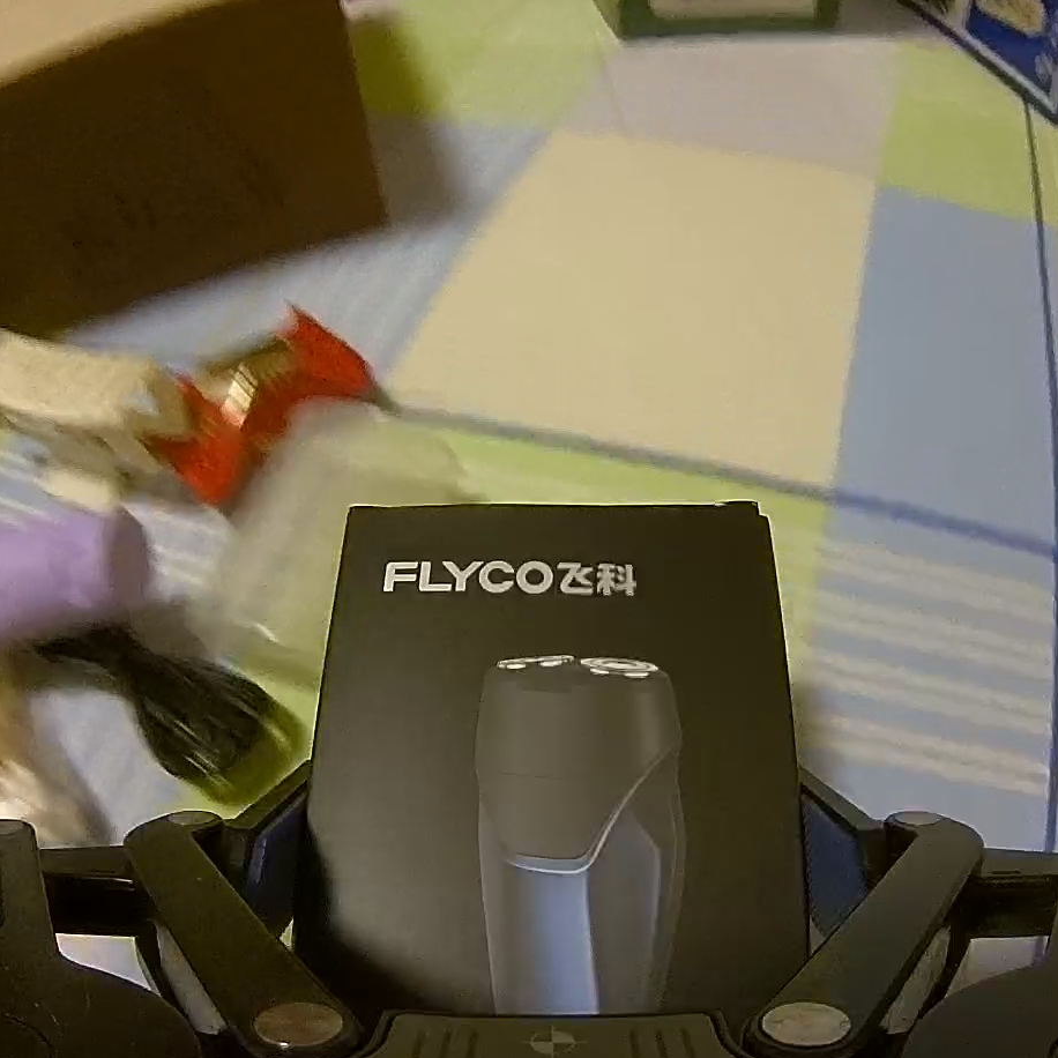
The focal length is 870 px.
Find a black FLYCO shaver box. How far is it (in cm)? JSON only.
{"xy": [556, 772], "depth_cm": 11.5}
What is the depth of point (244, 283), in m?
0.317
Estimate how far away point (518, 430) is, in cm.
26.8
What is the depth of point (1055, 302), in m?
0.288
